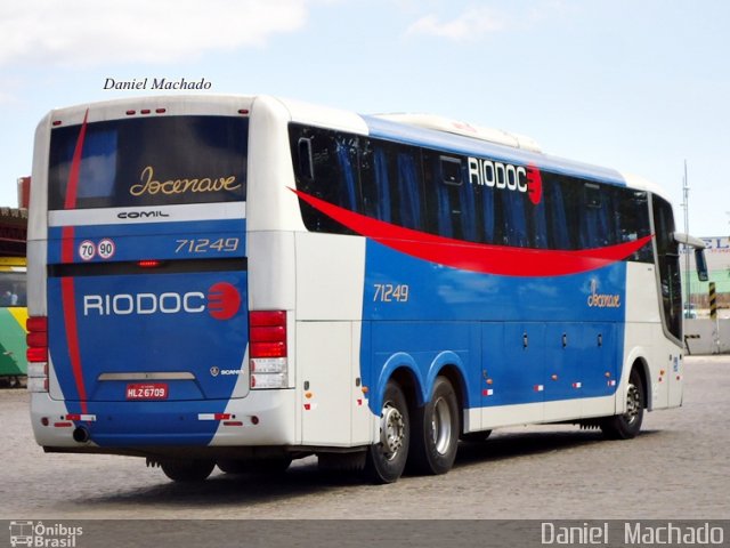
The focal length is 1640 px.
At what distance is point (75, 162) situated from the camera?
1414cm

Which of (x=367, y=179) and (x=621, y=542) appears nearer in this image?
(x=621, y=542)

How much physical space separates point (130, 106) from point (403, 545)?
508 centimetres

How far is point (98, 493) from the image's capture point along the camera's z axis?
15.1 meters

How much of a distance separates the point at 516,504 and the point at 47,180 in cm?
490

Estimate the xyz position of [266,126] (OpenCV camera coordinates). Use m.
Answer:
(-0.81, -1.22, 13.52)

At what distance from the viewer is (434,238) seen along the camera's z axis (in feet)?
53.3

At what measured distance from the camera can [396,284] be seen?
1547 centimetres

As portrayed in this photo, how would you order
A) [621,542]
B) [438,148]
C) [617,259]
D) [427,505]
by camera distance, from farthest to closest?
[617,259] → [438,148] → [427,505] → [621,542]

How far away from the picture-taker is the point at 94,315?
46.0ft

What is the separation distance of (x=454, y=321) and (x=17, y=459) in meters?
5.65

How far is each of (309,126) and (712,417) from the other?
501 inches

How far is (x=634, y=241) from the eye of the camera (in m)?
22.1

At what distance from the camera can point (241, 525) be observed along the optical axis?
39.4 feet

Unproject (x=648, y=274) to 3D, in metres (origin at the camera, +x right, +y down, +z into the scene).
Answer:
(3.90, 0.01, 22.59)

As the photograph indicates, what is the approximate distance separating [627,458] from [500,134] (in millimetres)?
3988

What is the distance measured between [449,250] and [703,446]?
4603 millimetres

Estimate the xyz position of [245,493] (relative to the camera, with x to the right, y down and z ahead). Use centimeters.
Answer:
(-107, 198, 1479)

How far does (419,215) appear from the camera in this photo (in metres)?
16.0

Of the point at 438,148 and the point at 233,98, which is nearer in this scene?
the point at 233,98

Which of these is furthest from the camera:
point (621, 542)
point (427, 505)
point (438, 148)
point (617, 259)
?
point (617, 259)

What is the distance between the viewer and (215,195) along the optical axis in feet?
44.7
